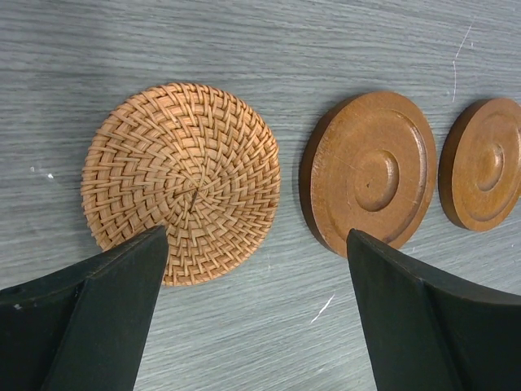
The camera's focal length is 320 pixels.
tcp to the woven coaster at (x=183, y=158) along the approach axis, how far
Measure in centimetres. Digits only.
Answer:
2.8
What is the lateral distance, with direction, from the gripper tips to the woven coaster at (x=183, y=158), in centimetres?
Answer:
left 3.5
